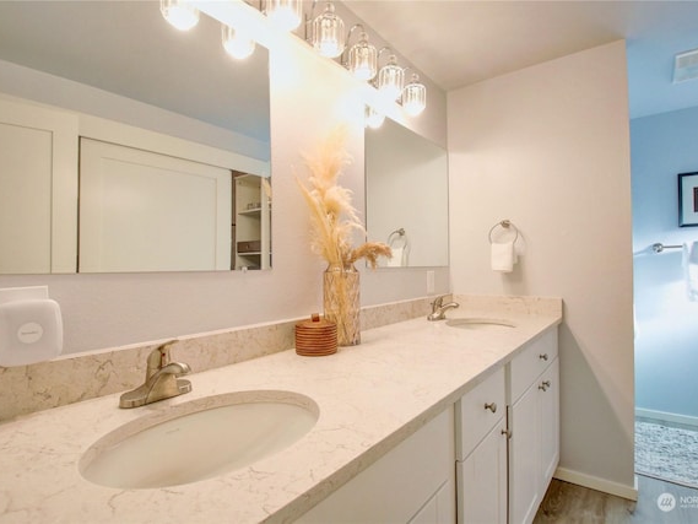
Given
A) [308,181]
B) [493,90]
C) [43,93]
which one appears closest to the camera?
[43,93]

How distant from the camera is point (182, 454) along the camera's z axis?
696mm

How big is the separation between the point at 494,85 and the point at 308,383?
199 cm

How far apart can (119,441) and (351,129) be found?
1282mm

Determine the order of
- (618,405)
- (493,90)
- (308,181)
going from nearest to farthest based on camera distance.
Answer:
(308,181), (618,405), (493,90)

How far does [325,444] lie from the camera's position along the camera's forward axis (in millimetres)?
540

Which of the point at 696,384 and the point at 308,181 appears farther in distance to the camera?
the point at 696,384

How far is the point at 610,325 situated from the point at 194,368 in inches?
71.4

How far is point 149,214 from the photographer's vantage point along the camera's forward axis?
0.85 m

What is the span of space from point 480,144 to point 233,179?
157 centimetres

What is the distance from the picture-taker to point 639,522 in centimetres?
145

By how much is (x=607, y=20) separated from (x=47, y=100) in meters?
2.04

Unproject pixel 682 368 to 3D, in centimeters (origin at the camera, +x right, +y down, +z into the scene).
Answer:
(229, 73, 236)

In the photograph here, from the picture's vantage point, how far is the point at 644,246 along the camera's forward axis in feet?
8.29

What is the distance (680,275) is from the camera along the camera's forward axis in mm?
2401

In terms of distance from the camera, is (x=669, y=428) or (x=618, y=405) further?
(x=669, y=428)

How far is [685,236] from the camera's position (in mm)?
2378

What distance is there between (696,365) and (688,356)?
0.06m

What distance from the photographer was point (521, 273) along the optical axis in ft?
6.24

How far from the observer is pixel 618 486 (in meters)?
1.62

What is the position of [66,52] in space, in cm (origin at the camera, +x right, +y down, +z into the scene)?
(-60, -44, 75)

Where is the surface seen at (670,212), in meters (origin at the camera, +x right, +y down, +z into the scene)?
(2.27, -0.35, 2.43)
